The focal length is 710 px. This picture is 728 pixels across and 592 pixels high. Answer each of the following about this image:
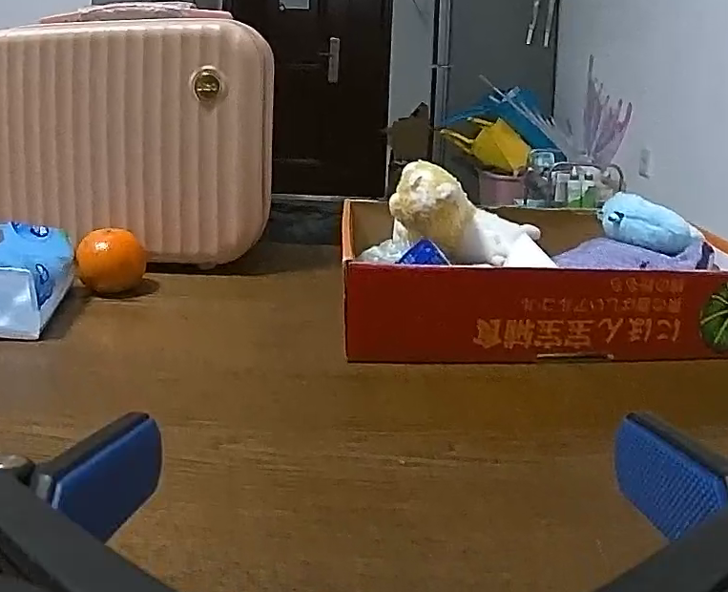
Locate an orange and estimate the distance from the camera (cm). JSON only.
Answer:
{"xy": [111, 261], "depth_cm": 59.4}

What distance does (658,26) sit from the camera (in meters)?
1.873

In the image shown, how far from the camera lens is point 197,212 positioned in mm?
658

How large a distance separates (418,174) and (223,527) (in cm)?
33.3

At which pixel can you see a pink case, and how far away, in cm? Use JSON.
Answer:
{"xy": [123, 146], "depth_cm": 63.7}

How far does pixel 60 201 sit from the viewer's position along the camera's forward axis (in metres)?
0.652

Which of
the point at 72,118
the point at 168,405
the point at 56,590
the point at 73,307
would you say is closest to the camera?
the point at 56,590

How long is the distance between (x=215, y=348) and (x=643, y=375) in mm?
307

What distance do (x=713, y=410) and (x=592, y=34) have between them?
96.30 inches

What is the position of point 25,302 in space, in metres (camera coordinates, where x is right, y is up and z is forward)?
(-0.252, -0.008, 0.490)

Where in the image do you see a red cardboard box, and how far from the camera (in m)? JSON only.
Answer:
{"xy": [548, 318], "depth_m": 0.484}

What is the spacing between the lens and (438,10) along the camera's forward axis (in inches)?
119.89

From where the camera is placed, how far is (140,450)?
13.1cm

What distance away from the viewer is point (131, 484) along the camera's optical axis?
0.126 m

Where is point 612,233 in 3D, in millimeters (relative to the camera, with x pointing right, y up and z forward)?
(202, 49, 557)

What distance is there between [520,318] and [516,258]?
0.082 m

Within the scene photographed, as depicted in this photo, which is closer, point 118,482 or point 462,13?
point 118,482

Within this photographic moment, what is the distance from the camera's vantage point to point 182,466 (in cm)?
35.6

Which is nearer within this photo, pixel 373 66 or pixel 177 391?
pixel 177 391

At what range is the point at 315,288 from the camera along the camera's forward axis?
0.655 metres

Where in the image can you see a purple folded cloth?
(624, 256)
